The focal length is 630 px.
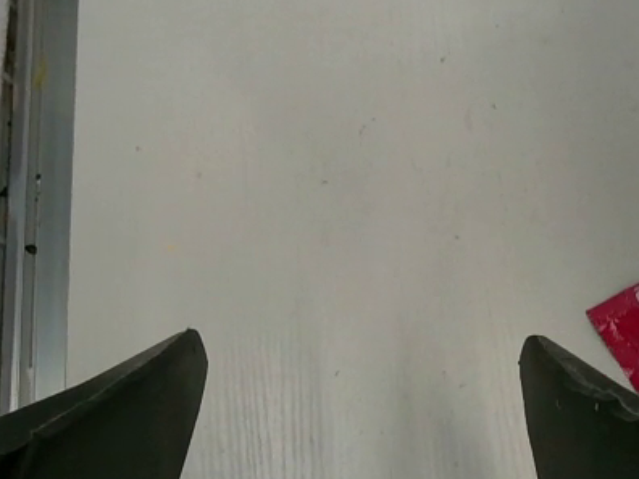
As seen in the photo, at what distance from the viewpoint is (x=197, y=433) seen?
29.7cm

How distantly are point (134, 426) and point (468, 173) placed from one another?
235 mm

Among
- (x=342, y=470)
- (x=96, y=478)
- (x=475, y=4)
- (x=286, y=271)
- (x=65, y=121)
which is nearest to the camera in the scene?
(x=96, y=478)

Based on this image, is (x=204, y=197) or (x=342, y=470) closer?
(x=342, y=470)

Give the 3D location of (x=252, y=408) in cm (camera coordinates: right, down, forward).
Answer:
(-3.1, 7.9, 29.6)

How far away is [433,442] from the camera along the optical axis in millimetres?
276

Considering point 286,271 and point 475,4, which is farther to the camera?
point 475,4

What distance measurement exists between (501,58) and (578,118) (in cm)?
5.1

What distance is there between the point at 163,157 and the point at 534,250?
0.20 meters

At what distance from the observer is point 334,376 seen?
29.3 centimetres

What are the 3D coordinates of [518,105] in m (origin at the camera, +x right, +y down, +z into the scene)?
(0.101, -0.068, 0.315)

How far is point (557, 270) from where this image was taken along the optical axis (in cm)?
28.8

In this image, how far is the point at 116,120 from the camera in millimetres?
355

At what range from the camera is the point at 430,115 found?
12.69 inches

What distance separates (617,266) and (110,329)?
0.25m

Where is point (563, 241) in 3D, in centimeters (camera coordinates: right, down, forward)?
(11.6, 0.1, 29.1)

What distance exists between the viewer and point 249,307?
310 mm

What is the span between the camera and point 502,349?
28.2 cm

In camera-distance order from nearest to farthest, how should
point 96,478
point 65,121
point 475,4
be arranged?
point 96,478, point 475,4, point 65,121

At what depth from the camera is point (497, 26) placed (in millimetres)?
330

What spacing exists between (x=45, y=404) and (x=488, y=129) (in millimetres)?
260

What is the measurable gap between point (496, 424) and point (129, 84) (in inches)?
10.26
